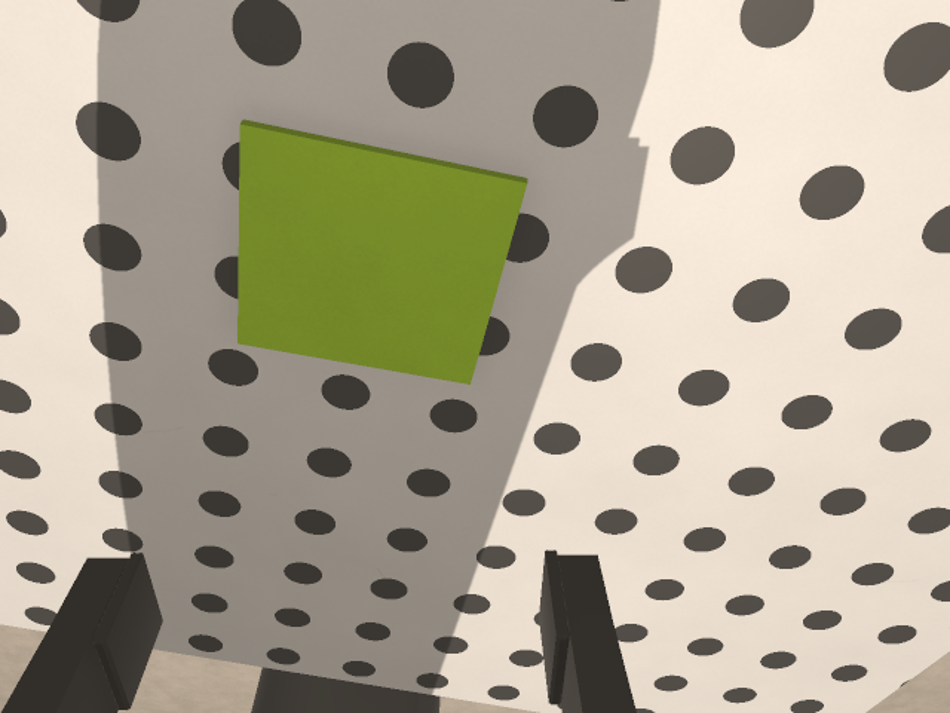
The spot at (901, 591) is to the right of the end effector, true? yes
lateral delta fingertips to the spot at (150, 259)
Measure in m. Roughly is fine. left 0.05 meters
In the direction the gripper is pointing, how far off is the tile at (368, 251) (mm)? 74 millimeters
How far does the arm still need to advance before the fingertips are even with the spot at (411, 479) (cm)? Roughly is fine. 9 centimeters
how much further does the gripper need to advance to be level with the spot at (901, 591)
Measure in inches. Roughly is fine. 3 inches
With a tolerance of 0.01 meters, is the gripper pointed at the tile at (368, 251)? no
